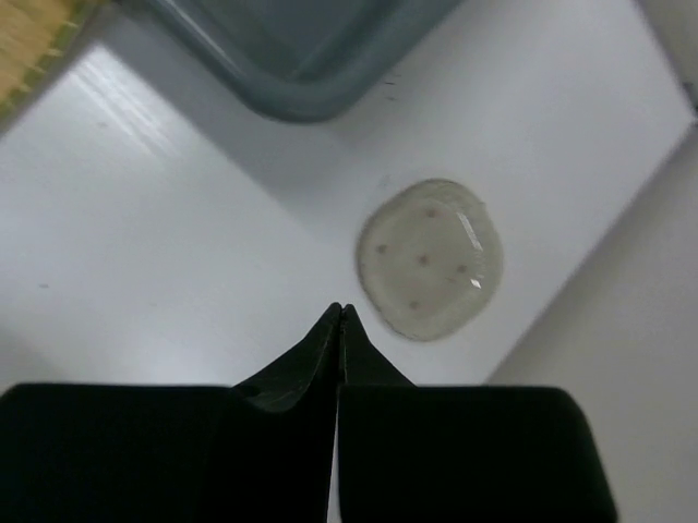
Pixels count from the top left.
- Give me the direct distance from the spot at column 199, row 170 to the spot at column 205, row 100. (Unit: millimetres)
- 56 millimetres.
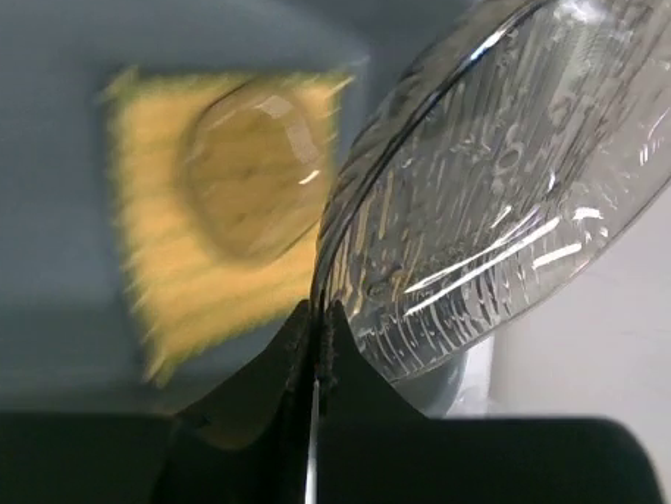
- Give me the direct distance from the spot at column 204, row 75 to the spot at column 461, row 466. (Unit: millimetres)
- 450 millimetres.
